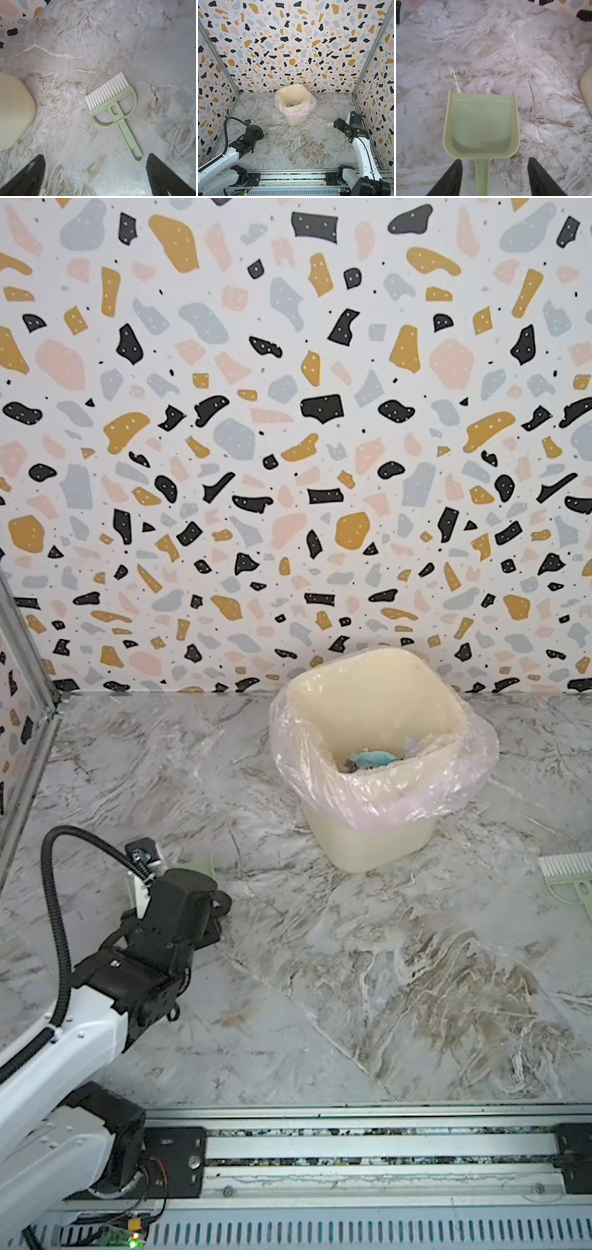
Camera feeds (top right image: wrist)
[request] Left or right of the claw is the pale green dustpan at <480, 125>?
[reply] left
[request] What distance along the pointing axis separates the jaws from the pale green dustpan at <480, 125>? [cm]
[reply] 10.1
